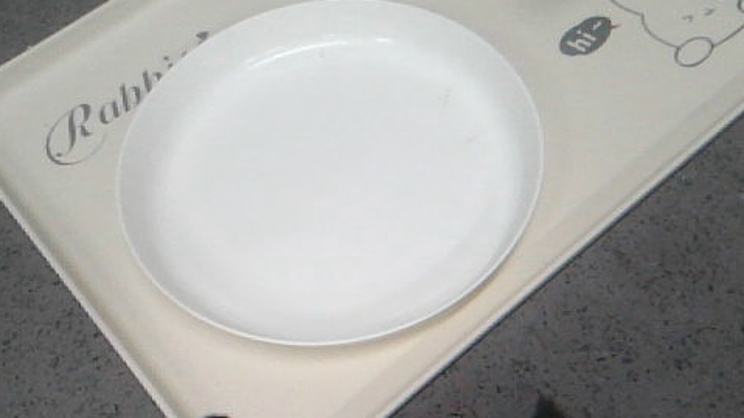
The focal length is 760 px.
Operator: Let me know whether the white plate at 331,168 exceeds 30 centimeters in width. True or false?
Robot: False
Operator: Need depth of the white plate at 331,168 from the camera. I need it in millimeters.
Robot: 347 millimeters
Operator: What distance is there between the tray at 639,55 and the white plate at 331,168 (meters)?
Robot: 0.157 meters
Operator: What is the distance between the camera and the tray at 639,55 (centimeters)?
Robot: 36.5 centimeters
